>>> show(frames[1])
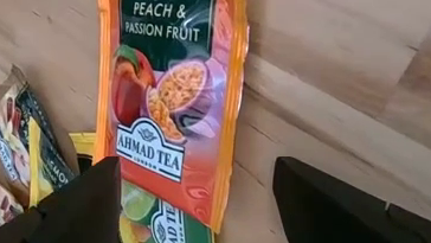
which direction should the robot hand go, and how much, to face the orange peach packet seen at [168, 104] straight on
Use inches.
left: 0.4in and up: 0.5in
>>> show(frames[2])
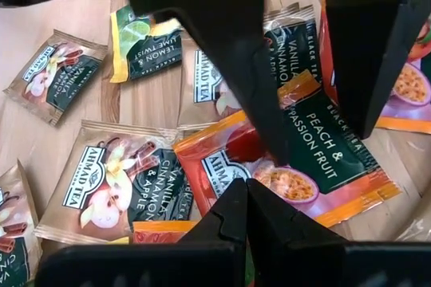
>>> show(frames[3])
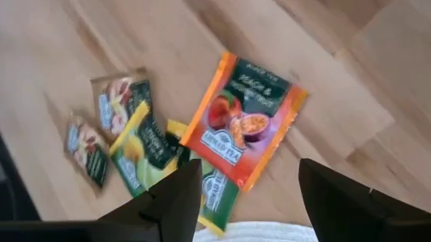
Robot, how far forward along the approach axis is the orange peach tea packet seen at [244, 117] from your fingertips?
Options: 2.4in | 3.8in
2.4in
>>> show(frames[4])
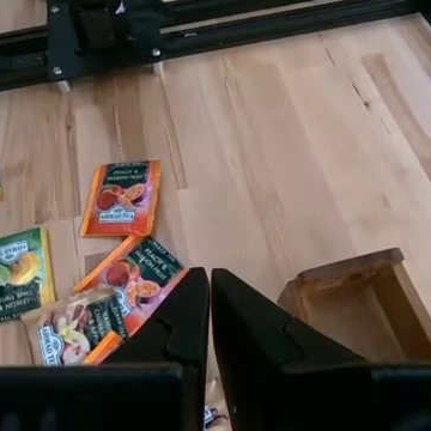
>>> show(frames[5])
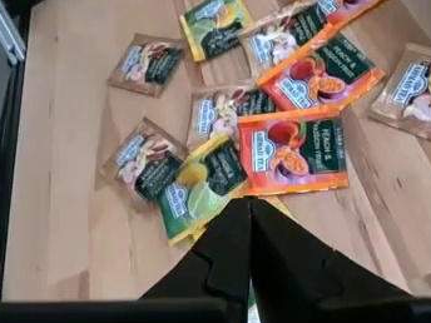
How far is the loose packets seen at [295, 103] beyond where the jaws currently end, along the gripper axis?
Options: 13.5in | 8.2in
8.2in
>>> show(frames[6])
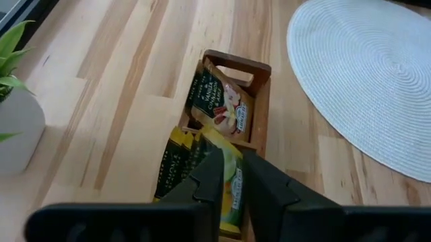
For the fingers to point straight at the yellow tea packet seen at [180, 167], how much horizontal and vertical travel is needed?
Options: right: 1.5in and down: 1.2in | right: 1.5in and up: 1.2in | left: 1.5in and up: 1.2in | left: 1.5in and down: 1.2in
left: 1.5in and down: 1.2in
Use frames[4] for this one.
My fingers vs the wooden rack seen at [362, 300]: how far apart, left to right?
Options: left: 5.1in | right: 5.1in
right: 5.1in
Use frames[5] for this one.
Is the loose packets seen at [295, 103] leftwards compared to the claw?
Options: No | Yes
No
